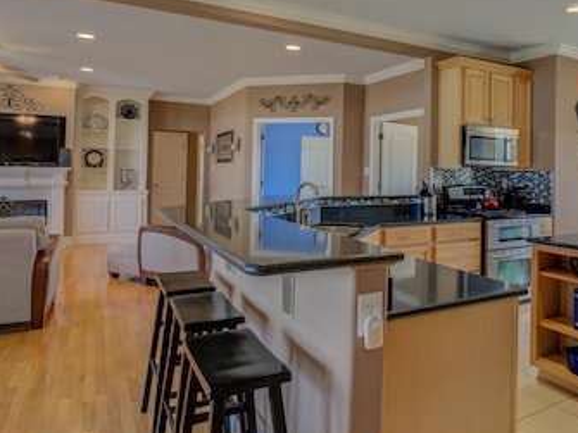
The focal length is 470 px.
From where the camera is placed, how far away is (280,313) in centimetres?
199

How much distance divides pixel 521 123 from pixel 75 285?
16.4 feet

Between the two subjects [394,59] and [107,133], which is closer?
[394,59]

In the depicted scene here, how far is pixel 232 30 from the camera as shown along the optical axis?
14.9ft

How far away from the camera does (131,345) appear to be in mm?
3812

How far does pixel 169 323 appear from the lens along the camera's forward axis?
253 cm

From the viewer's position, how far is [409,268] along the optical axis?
204 cm

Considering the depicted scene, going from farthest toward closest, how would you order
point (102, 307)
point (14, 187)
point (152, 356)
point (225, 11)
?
point (14, 187) > point (102, 307) > point (225, 11) > point (152, 356)

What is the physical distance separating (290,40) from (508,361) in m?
3.93

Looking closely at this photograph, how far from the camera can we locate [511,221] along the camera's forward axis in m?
4.23

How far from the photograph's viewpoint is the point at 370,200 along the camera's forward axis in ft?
14.6

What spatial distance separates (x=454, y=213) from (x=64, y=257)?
5.33m

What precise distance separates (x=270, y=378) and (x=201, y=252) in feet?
10.4

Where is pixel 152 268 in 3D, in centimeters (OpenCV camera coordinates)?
(-131, 48, 527)

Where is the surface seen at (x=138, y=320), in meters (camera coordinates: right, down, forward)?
(-1.17, 0.82, 4.36)

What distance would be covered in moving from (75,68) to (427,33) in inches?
192

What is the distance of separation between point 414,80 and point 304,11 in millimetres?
2136

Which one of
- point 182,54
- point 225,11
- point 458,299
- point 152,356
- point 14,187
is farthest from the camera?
point 14,187

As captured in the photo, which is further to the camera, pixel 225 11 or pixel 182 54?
pixel 182 54

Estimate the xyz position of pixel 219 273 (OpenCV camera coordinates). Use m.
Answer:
(-0.37, 0.31, 2.95)

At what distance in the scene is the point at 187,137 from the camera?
981 cm

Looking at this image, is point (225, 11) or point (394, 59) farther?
point (394, 59)

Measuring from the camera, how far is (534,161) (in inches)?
176
